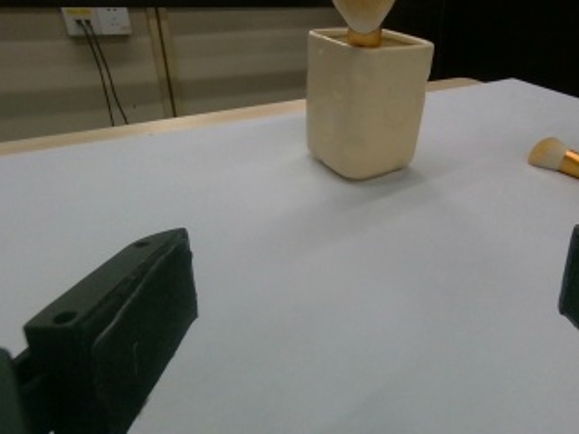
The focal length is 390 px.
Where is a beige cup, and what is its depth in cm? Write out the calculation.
Position in the image: (366, 82)
Edge pixels: (365, 178), (370, 50)
Size in the image = sqrt((370 - 365)^2 + (178 - 50)^2) = 128 px
Real size: about 10.2 cm
Depth = focal length * real size / size in the image = 390 * 10.2 / 128 = 31.1 cm
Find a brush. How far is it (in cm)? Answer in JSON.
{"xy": [552, 158], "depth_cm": 37.3}
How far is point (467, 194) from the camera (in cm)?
33.1
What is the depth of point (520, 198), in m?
0.331
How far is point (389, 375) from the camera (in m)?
0.181
